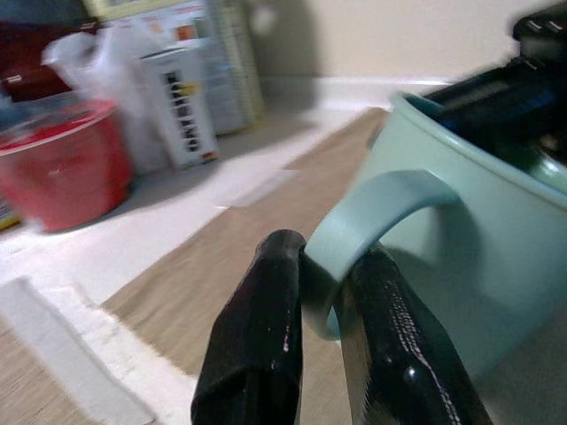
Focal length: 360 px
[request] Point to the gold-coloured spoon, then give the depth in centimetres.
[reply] I can't find the gold-coloured spoon in this picture.
